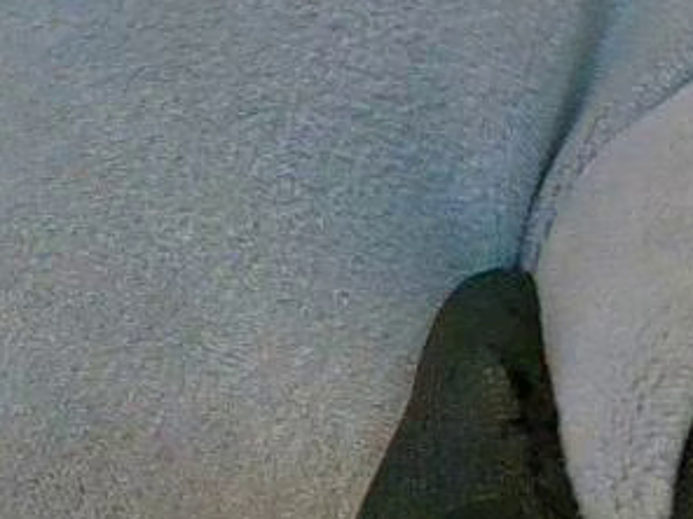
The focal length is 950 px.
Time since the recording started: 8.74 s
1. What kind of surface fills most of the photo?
fuzzy grey-blue fabric
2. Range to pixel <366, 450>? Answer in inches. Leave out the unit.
3.6
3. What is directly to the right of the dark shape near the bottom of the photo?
a pale, curved fold of cloth
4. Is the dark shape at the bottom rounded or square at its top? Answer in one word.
Rounded
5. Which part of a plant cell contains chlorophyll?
the chloroplast
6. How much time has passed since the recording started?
8.74 s
